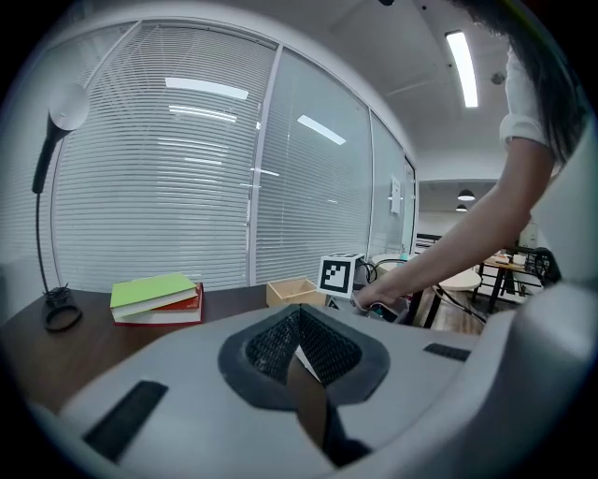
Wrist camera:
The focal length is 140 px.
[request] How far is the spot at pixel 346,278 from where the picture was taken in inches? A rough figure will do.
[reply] 9 in
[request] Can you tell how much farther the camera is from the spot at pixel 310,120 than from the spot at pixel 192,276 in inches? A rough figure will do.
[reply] 9 in
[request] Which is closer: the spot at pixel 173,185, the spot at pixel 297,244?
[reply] The spot at pixel 173,185
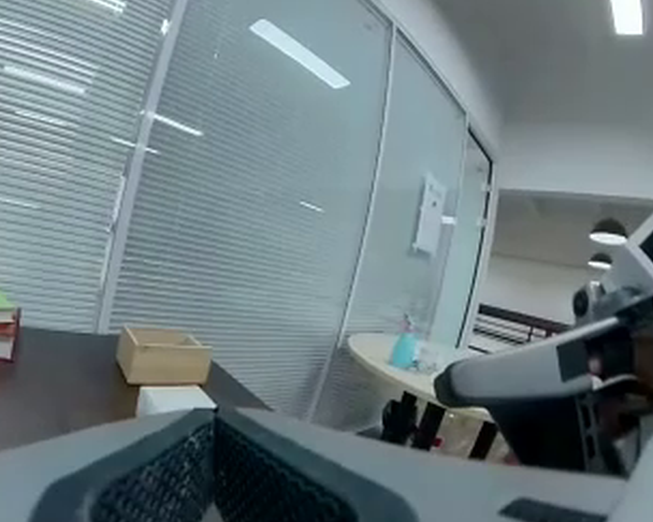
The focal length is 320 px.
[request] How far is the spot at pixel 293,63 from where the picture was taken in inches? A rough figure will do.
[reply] 44 in
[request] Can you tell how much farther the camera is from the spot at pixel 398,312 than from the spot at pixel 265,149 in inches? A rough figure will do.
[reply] 36 in
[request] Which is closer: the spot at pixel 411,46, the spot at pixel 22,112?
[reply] The spot at pixel 22,112
